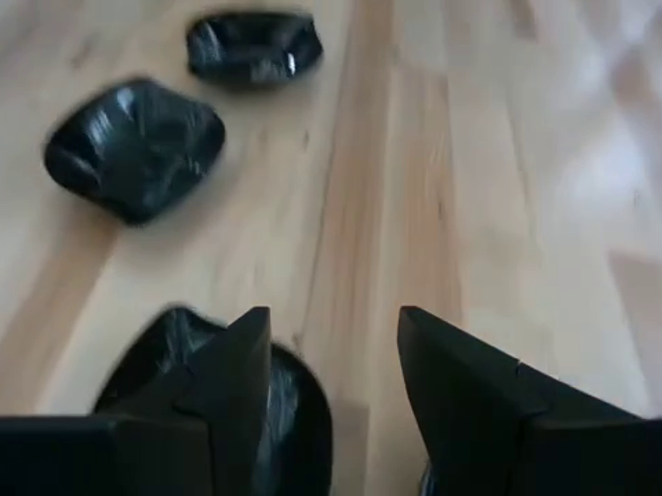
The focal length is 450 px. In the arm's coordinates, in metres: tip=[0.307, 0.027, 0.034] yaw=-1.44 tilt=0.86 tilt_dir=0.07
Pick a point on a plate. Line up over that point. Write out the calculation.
Plate: pixel (295, 414)
Spot straight below the gripper: (312, 387)
Gap right in the image ≈ -0.007 m
Gap up in the image ≈ -0.009 m
Image right, in the arm's axes = (cos(yaw), sin(yaw)) = (cos(-1.44), sin(-1.44)) = (0.130, -0.991)
Image up, in the arm's axes = (-sin(yaw), cos(yaw)) = (0.991, 0.130)
Move = gap right × image right + gap up × image up = -0.007 × (0.130, -0.991) + (-0.009) × (0.991, 0.130) = (-0.010, 0.006) m
New position = tip + move = (0.307, 0.027) + (-0.010, 0.006) = (0.297, 0.033) m
Length of the move = √((-0.010)² + 0.006²) = 0.012 m
Lined up before the move (within 0.02 m)? 0.012 < 0.02, so yes
